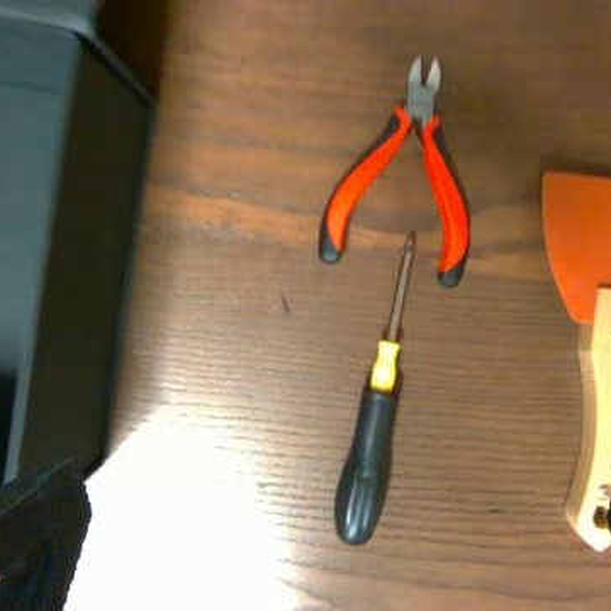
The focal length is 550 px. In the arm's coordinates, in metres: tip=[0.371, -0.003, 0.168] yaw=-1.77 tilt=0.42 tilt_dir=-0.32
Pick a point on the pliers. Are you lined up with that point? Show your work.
Pliers: pixel (414, 116)
Where the gripper would land: (327, 370)
Offset right in the image: about 0.041 m
Offset up in the image: about 0.124 m
Image right, in the arm's axes = (cos(yaw), sin(yaw)) = (cos(-1.77), sin(-1.77)) = (-0.198, -0.980)
Image up, in the arm's axes = (-sin(yaw), cos(yaw)) = (0.980, -0.198)
Move = offset right * image right + offset up * image up = 0.041 * (-0.198, -0.980) + 0.124 * (0.980, -0.198) = (0.113, -0.065) m
Target = tip + move = (0.371, -0.003) + (0.113, -0.065) = (0.484, -0.068) m
Length of the move = sqrt(0.113^2 + (-0.065)^2) = 0.130 m
Lined up (within 0.02 m)? 0.130 >= 0.02, so no
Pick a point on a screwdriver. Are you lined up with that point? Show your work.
Screwdriver: pixel (367, 472)
Where the gripper would land: (327, 370)
Offset right in the image: about 0.020 m
Offset up in the image: about -0.047 m
Image right, in the arm's axes = (cos(yaw), sin(yaw)) = (cos(-1.77), sin(-1.77)) = (-0.198, -0.980)
Image up, in the arm's axes = (-sin(yaw), cos(yaw)) = (0.980, -0.198)
Move = offset right * image right + offset up * image up = 0.020 * (-0.198, -0.980) + (-0.047) * (0.980, -0.198) = (-0.050, -0.010) m
Target = tip + move = (0.371, -0.003) + (-0.050, -0.010) = (0.321, -0.013) m
Length of the move = sqrt((-0.050)^2 + (-0.010)^2) = 0.051 m
Lined up (within 0.02 m)? 0.051 >= 0.02, so no
